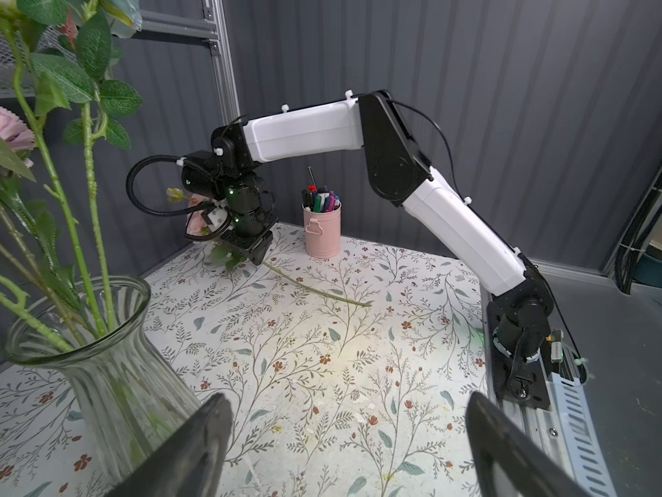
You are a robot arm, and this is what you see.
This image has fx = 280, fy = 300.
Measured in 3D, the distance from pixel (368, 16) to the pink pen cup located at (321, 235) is 45 cm.
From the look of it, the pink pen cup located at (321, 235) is 66 cm from the camera.
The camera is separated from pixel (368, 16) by 59 cm.
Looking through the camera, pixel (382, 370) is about 44 cm away.
